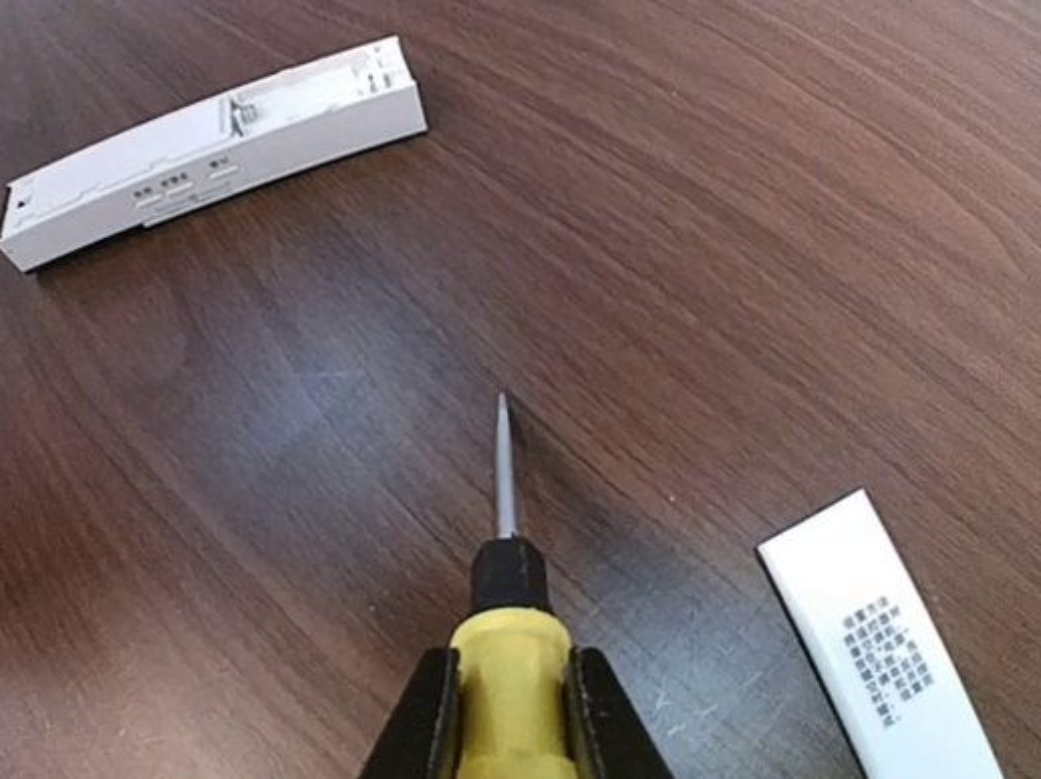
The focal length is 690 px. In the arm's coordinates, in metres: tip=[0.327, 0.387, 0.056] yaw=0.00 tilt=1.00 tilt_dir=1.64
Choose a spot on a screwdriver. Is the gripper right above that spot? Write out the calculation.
Screwdriver: at (514, 643)
Going straight down, the gripper lands at: (536, 691)
Error right in the picture: about 0.002 m
Error up in the picture: about 0.005 m
Picture right, in the arm's axes = (cos(yaw), sin(yaw)) = (cos(0.00), sin(0.00)) = (1.000, 0.000)
Picture up, in the arm's axes = (-sin(yaw), cos(yaw)) = (0.000, 1.000)
Move = error right * picture right + error up * picture up = 0.002 * (1.000, 0.000) + 0.005 * (0.000, 1.000) = (0.002, 0.005) m
Goal = tip + move = (0.327, 0.387) + (0.002, 0.005) = (0.329, 0.392) m
Distance to move = sqrt(0.002^2 + 0.005^2) = 0.005 m
Lined up (within 0.02 m)? 0.005 < 0.02, so yes
